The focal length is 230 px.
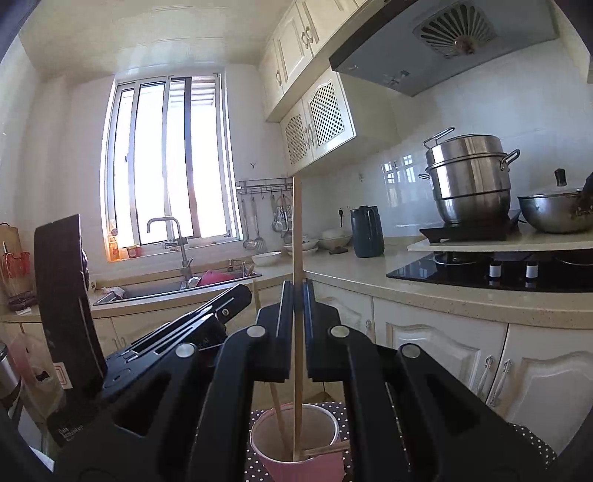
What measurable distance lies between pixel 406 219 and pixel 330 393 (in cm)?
103.5

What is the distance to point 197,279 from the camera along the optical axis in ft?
3.300

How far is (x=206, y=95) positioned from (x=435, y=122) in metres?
1.624

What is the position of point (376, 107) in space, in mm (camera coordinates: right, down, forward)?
(408, -620, 997)

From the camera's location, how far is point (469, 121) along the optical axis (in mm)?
683

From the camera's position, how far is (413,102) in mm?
914

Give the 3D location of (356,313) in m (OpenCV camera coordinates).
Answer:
(0.198, 0.280, 0.699)

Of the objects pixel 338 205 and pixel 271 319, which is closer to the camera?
pixel 271 319

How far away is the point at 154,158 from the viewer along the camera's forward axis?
4.336 ft

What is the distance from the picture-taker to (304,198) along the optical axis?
5.426ft

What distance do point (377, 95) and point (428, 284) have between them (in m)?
1.001

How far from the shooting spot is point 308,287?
0.371ft

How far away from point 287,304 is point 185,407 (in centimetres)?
6.2

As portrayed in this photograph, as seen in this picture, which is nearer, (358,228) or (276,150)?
(358,228)

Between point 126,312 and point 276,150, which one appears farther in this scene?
point 276,150

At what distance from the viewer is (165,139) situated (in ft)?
4.428

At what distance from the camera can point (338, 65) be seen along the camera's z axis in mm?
662
